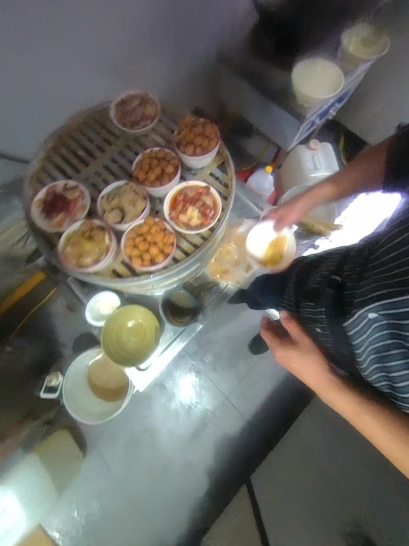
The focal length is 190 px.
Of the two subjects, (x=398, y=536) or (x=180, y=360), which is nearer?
(x=398, y=536)

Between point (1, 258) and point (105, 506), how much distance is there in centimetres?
145.0

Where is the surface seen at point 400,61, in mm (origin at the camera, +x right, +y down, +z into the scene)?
(1015, -1102, 999)

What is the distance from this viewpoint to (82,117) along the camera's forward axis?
1.915 ft

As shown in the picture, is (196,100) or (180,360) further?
(180,360)

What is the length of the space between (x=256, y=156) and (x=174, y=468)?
208.0 centimetres

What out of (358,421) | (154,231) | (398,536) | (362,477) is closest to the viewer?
(358,421)

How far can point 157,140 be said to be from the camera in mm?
611

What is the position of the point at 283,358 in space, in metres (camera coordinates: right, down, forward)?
(0.148, 0.159, 0.382)

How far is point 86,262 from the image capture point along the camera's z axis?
0.447 meters

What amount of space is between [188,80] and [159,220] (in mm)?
828

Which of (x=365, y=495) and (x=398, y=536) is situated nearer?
(x=398, y=536)

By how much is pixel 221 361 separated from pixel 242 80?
1.578 meters

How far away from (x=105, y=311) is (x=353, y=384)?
754mm

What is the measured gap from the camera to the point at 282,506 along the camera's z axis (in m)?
0.812

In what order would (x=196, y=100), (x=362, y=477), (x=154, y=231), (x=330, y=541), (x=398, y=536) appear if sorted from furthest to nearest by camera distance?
(x=196, y=100) > (x=362, y=477) > (x=330, y=541) > (x=398, y=536) > (x=154, y=231)

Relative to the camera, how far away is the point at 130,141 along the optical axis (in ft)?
1.996

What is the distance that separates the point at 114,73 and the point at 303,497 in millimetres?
1555

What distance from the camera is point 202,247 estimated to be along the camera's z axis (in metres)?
0.523

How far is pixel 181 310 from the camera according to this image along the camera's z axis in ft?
2.516

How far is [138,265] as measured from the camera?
1.456ft

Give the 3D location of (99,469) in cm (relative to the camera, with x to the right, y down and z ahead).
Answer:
(-62.3, 114.4, 117.2)

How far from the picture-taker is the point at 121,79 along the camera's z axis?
0.540m
